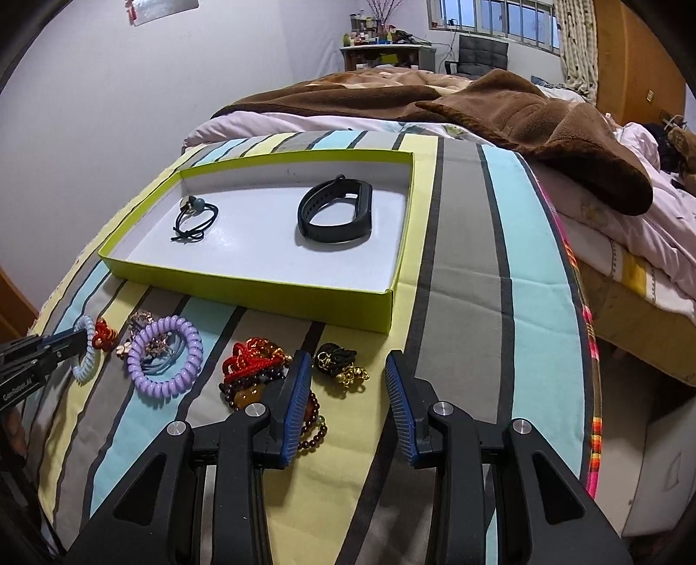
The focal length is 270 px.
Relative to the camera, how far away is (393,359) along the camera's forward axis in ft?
0.362

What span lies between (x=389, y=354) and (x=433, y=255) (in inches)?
3.24

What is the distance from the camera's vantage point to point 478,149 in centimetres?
27.1

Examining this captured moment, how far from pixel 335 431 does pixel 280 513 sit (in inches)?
1.89

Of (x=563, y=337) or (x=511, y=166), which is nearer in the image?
(x=563, y=337)

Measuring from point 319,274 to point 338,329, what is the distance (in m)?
0.041

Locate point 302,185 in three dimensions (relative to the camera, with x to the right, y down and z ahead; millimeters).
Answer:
(-42, -102, 240)

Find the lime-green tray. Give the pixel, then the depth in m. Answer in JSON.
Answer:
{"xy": [261, 291], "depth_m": 0.132}

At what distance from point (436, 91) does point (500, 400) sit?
770mm

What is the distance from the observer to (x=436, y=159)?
0.256m

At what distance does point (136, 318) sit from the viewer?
0.148 metres

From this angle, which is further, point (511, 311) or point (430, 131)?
point (430, 131)

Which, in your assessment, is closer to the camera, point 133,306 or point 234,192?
point 133,306

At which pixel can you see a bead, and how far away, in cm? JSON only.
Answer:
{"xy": [194, 217], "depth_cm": 23.5}

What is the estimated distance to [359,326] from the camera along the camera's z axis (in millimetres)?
137

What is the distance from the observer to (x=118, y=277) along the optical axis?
20.0cm

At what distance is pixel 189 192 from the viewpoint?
281mm

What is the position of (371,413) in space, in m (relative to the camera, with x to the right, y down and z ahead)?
(0.012, 0.055, 0.112)

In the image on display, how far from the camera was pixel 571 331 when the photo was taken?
0.112m

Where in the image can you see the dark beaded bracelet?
(313, 442)
